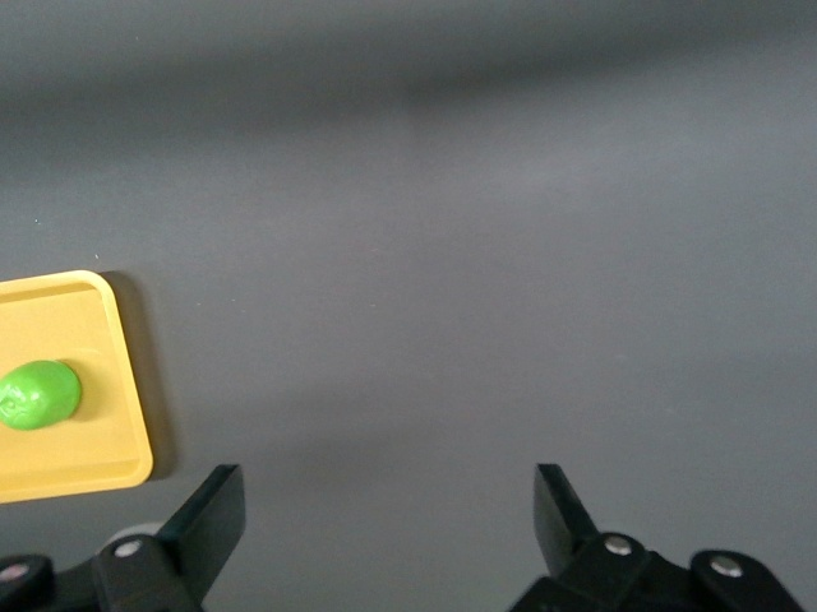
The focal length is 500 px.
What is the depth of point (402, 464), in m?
0.587
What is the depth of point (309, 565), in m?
0.613
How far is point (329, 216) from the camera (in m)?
0.548
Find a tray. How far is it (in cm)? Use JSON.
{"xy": [70, 471], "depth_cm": 60.5}
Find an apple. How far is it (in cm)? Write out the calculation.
Pixel: (38, 393)
Edge pixels: (40, 360), (40, 427)
Size in the image = 427 - 360 = 67 px
Actual size ≈ 7.6 cm
Distance from the camera = focal length * actual size / size in the image = 500 * 7.6 / 67 = 56.7 cm
